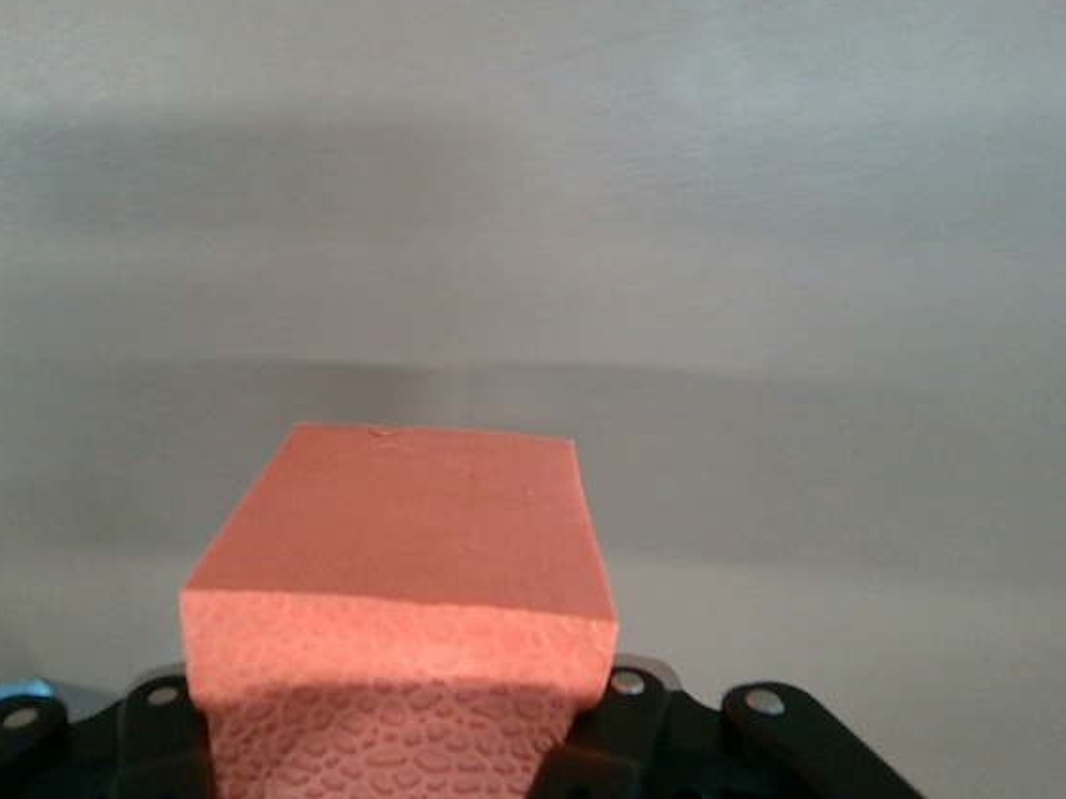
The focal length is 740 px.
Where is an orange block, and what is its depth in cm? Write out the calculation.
Pixel: (397, 613)
Endpoints: (183, 612), (613, 612)
Span in the image = 613 - 183 = 430 px
Real span: about 5.8 cm
Distance = focal length * real span / span in the image = 740 * 5.8 / 430 = 10.0 cm
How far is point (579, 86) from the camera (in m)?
0.198
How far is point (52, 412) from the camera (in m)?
0.226
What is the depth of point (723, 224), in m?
0.208
